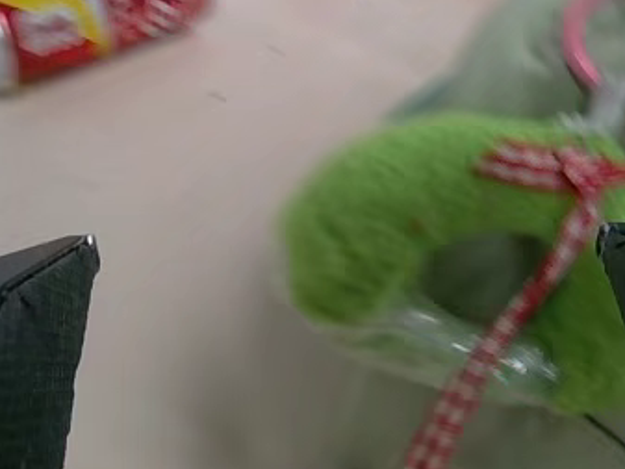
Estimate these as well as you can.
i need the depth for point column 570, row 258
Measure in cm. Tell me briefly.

The depth is 13.0 cm.

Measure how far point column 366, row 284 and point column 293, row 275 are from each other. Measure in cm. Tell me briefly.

1.6 cm

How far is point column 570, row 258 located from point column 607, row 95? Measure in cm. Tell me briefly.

It's about 3.5 cm.

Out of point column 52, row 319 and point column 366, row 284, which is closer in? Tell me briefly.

The nearer one is point column 52, row 319.

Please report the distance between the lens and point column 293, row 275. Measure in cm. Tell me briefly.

Roughly 15.2 cm from the viewpoint.

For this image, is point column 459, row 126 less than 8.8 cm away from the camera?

no

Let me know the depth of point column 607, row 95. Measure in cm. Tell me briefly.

About 14.1 cm.

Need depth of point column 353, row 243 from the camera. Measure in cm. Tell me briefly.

Point column 353, row 243 sits about 14.5 cm away.

